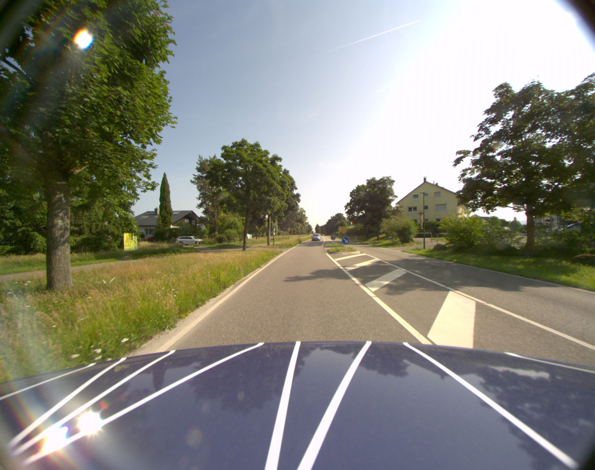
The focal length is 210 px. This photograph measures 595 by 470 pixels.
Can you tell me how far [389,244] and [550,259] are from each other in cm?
1498

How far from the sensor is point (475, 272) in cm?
877

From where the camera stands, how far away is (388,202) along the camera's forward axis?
30.0 metres

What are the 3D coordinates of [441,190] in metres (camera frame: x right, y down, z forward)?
(27.56, -9.10, 40.38)

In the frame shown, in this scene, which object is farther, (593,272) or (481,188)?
(481,188)

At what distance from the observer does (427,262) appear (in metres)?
11.5

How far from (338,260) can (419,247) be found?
12729 millimetres

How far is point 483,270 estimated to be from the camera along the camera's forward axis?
351 inches

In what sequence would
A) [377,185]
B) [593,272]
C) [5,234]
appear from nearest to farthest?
[593,272]
[5,234]
[377,185]

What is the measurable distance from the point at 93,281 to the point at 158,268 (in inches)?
82.4

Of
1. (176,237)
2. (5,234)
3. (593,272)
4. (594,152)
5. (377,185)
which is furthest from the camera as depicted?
(176,237)

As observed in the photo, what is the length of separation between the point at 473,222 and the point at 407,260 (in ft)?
18.6

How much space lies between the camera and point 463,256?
12736 millimetres

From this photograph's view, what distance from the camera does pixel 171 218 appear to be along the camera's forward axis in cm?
4207

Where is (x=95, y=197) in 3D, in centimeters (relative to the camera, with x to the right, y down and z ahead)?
(-573, -111, 588)

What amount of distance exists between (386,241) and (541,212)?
780 inches

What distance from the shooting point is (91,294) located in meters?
5.19

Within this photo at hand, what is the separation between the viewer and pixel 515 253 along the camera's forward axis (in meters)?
11.3

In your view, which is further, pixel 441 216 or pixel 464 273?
pixel 441 216

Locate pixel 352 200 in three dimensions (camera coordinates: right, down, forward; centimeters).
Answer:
(1067, -739, 4150)

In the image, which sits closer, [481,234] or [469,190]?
[469,190]

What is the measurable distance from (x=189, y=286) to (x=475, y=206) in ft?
45.2

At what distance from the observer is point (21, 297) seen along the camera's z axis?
15.2 feet
